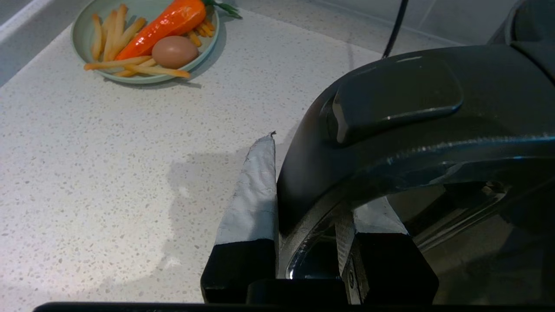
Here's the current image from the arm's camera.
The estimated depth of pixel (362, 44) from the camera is 441 millimeters.
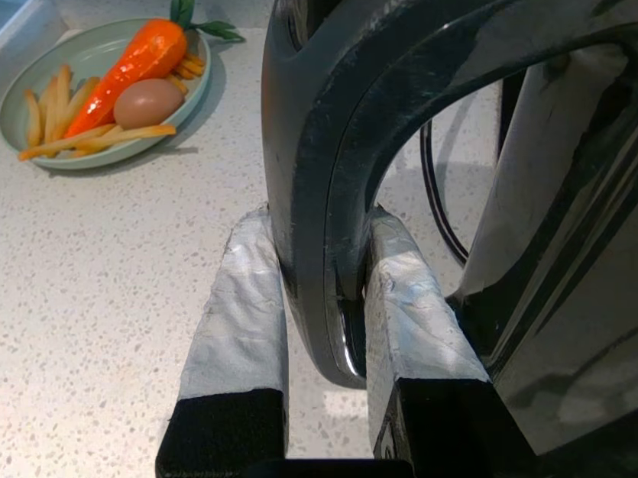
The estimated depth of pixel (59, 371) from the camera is 300 millimeters.
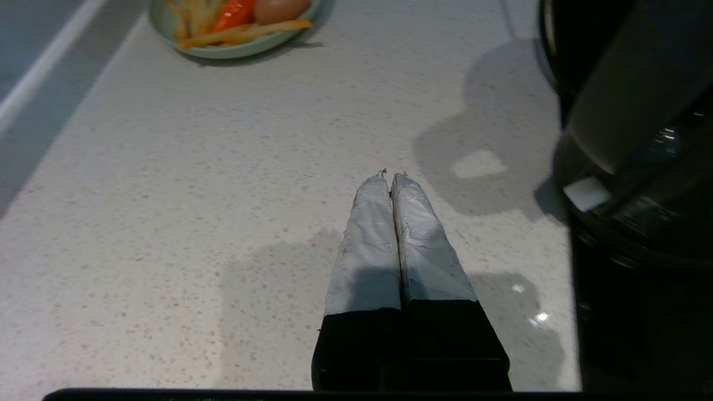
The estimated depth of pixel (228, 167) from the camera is 316 millimeters.
